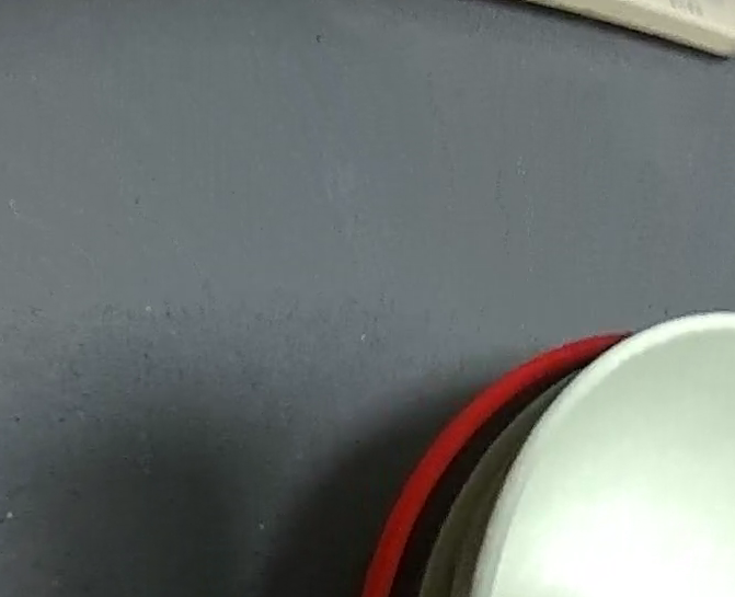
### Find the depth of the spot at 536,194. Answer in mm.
Its depth is about 294 millimeters.

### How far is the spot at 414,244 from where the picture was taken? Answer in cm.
About 26.7 centimeters.

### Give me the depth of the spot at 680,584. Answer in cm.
Close to 18.5 centimeters.

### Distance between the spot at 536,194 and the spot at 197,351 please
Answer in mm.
~138 millimeters

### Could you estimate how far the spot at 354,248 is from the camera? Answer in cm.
I'd say 25.9 centimeters.

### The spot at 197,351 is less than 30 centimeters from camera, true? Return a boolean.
True

